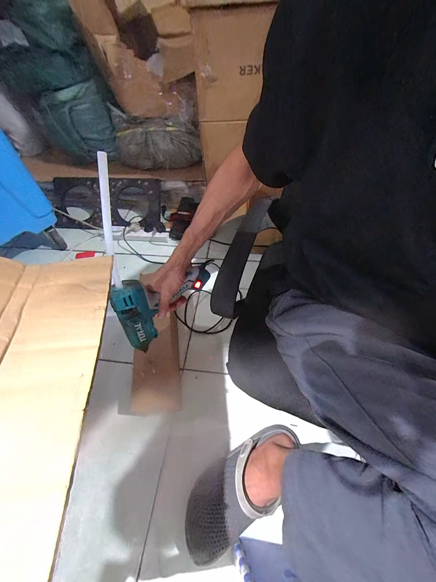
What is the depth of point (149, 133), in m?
0.869
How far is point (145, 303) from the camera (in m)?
0.439
